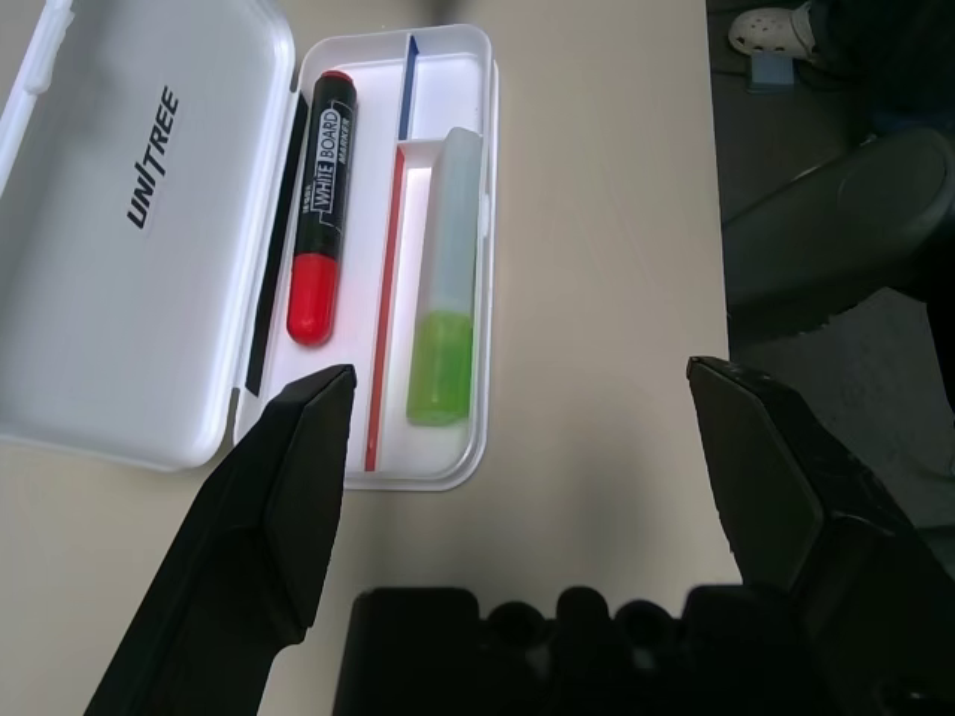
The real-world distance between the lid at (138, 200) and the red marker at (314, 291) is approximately 6.2 centimetres.
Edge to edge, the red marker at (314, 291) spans 1.6 centimetres.
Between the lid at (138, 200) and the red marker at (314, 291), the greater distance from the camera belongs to the red marker.
